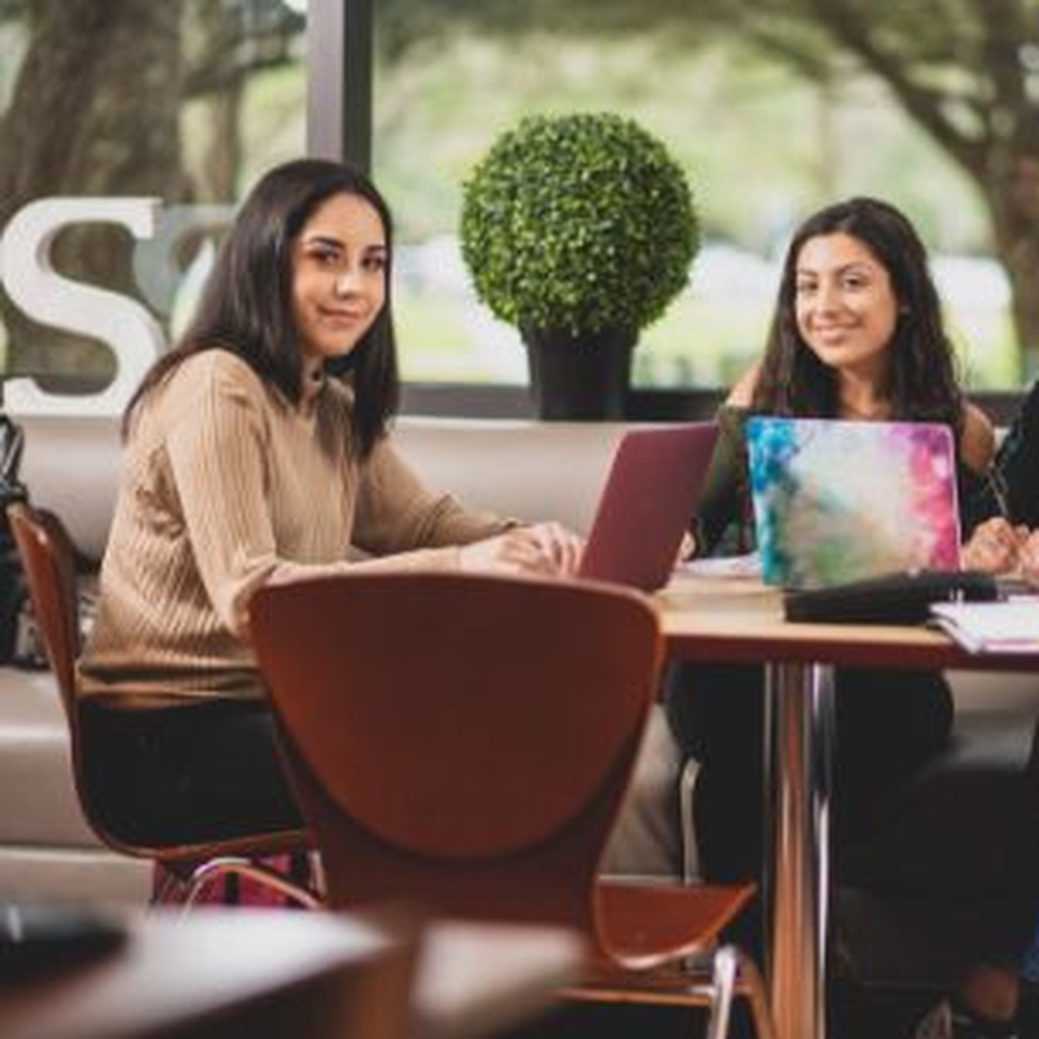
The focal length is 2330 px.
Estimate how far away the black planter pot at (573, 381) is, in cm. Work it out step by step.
Edge pixels: (523, 343), (637, 343)
Actual span ≈ 21.8 cm
Span in the image = 637 - 523 = 114 px
Depth = focal length × actual span / span in the image = 2330 × 21.8 / 114 = 445.6 cm
